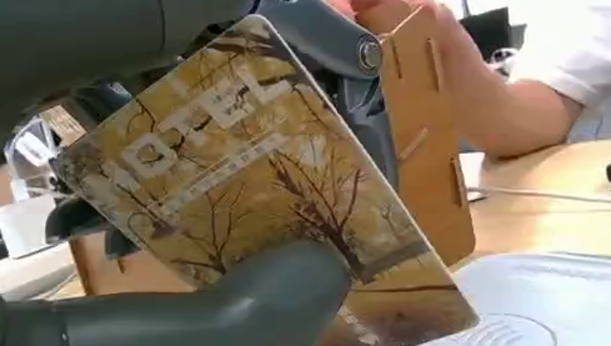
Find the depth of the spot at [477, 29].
263.1 cm

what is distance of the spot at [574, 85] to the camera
48.8 cm

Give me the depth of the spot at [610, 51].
47.9 cm

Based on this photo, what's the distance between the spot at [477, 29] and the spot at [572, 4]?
229.3 cm

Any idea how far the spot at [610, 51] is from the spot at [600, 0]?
4.8 cm

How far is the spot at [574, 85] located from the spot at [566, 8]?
7.4 cm

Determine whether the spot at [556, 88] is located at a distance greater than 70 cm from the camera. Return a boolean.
false

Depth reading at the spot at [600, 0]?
47.7 cm

